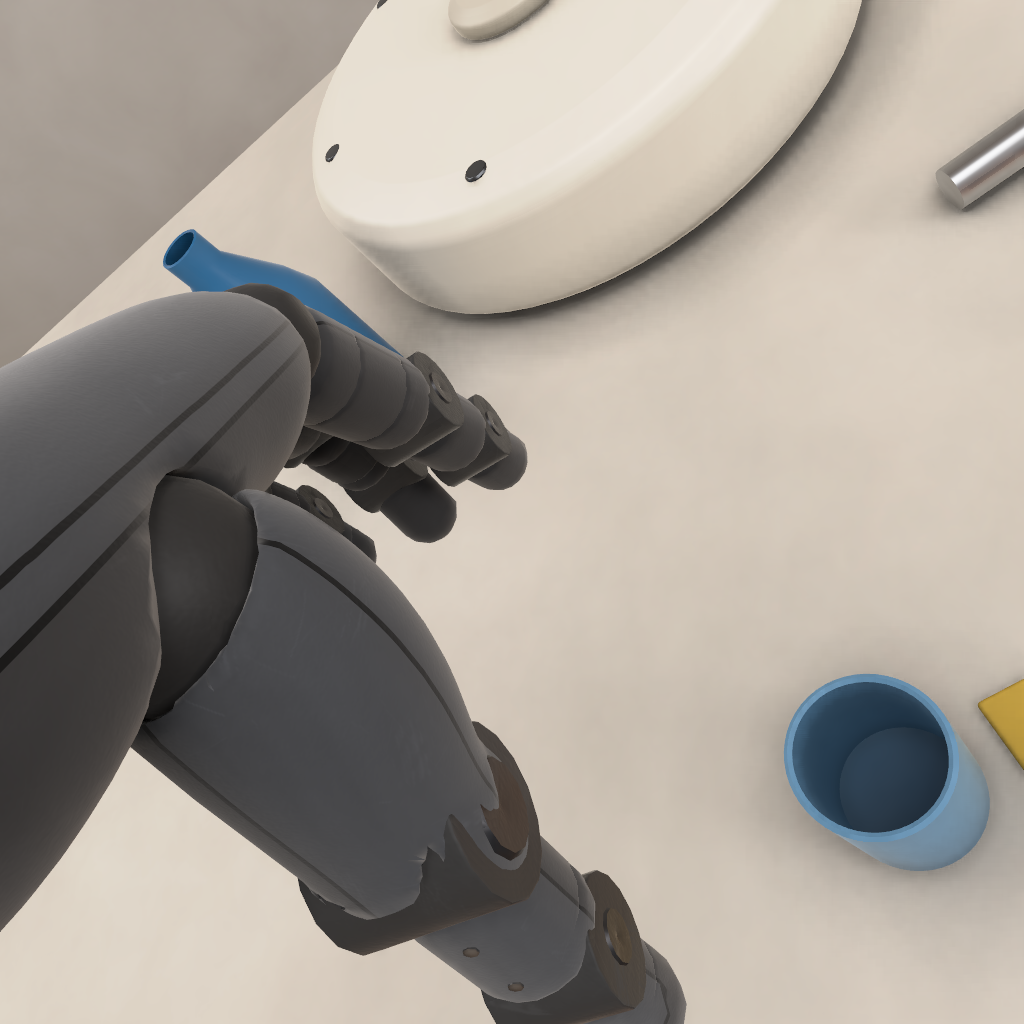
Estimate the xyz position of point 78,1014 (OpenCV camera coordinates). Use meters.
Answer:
(-0.227, 0.264, 0.461)

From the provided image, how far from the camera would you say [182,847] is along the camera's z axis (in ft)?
1.554

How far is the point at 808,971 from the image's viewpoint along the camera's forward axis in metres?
0.286

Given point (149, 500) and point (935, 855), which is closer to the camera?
point (149, 500)

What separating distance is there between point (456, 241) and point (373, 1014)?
1.186 feet

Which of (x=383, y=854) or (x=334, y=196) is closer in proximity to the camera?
(x=383, y=854)

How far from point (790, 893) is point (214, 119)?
2429 millimetres

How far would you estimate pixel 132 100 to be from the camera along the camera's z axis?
217.8 cm

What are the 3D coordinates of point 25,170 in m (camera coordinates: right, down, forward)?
(-1.232, -0.865, 2.225)

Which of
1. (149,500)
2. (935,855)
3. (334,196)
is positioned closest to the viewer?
(149,500)

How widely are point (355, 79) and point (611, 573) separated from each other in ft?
1.260

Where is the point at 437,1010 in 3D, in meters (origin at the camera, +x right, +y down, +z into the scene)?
(-0.030, 0.199, 0.351)

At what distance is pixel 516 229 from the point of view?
439mm

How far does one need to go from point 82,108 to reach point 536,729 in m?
2.339

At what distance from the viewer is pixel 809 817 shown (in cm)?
30.6

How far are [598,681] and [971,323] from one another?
0.694ft

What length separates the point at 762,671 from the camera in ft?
1.113

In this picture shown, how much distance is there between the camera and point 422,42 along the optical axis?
540mm

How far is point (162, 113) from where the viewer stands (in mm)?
2219

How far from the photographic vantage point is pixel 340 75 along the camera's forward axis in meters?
0.592

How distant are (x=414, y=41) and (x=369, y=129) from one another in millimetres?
71

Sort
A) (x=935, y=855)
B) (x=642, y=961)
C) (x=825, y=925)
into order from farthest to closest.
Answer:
1. (x=825, y=925)
2. (x=935, y=855)
3. (x=642, y=961)

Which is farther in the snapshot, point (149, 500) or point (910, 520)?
point (910, 520)
